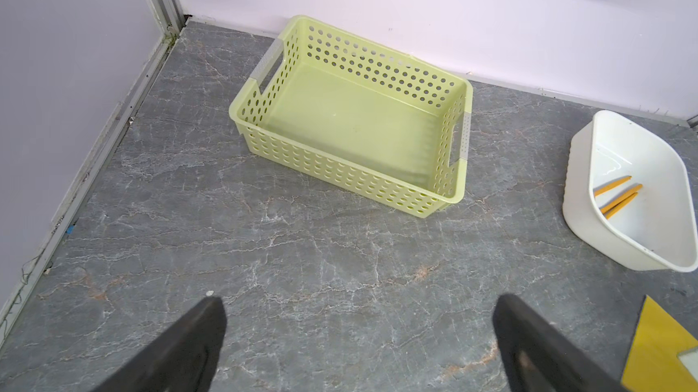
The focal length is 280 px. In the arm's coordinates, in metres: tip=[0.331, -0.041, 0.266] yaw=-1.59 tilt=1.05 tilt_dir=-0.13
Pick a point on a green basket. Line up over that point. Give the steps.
Green basket: at (358, 115)
Where the gripper would land: (306, 337)
Error right in the picture ≈ 0.060 m
Error up in the picture ≈ 0.296 m
Picture right, in the arm's axes = (cos(yaw), sin(yaw)) = (cos(-1.59), sin(-1.59)) = (-0.019, -1.000)
Picture up, in the arm's axes = (-sin(yaw), cos(yaw)) = (1.000, -0.019)
Move = error right * picture right + error up * picture up = 0.060 * (-0.019, -1.000) + 0.296 * (1.000, -0.019) = (0.295, -0.066) m
Goal = tip + move = (0.331, -0.041) + (0.295, -0.066) = (0.626, -0.107) m
Length of the move = sqrt(0.295^2 + (-0.066)^2) = 0.302 m
Lined up already (within 0.02 m)? 0.302 >= 0.02, so no
